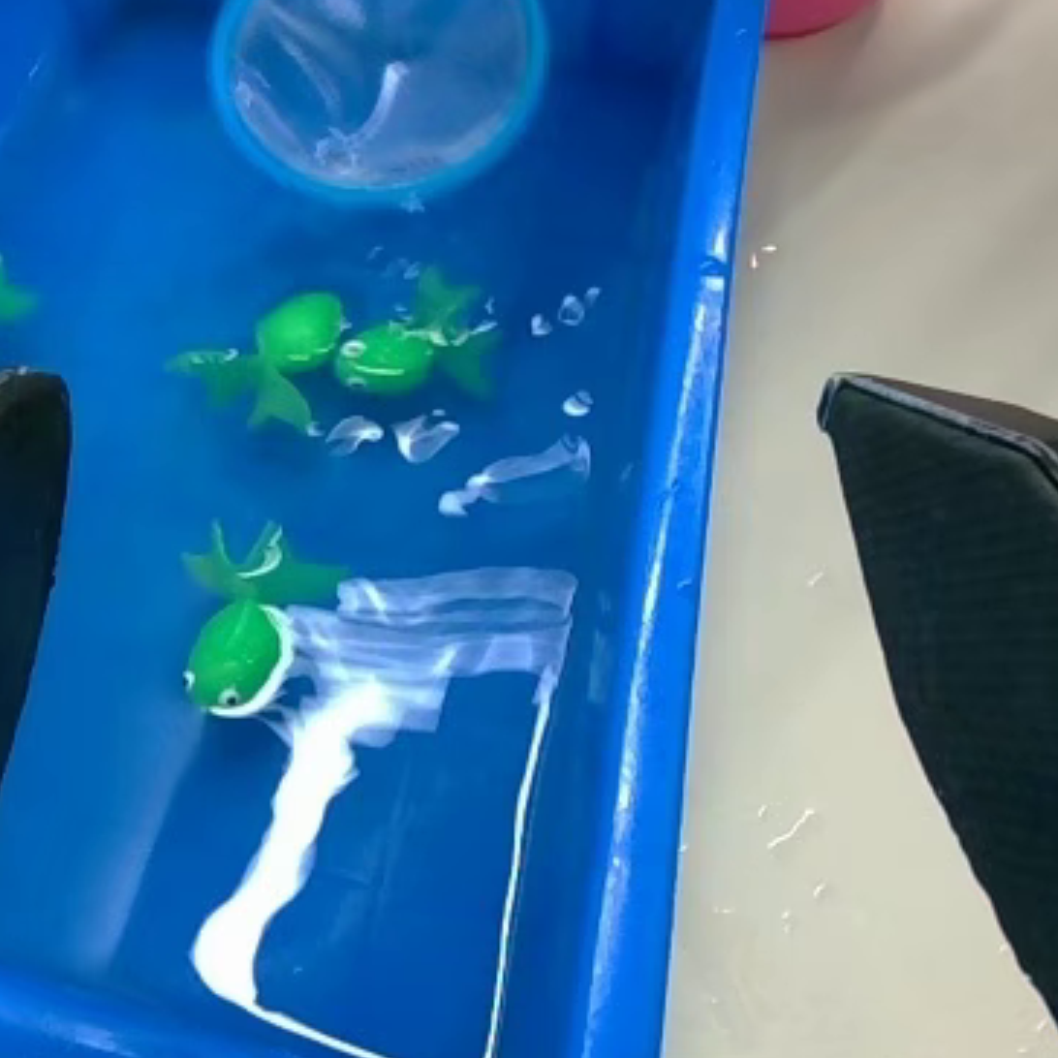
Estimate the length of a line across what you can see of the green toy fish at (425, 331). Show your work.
True span ~ 3.0 cm
Edge pixels: (368, 330), (499, 333)
Apparent span = sqrt((499 - 368)**2 + (333 - 330)**2) = 131 px
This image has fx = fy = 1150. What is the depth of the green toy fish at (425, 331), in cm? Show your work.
Depth = focal length * true span / apparent span = 1150 * 3.0 / 131 = 26.3 cm
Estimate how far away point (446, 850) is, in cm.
20.4
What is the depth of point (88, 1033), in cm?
14.6
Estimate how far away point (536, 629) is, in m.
0.224
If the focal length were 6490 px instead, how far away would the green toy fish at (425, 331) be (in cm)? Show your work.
Depth = focal length * true span / apparent span = 6490 * 3.0 / 131 = 148.6 cm
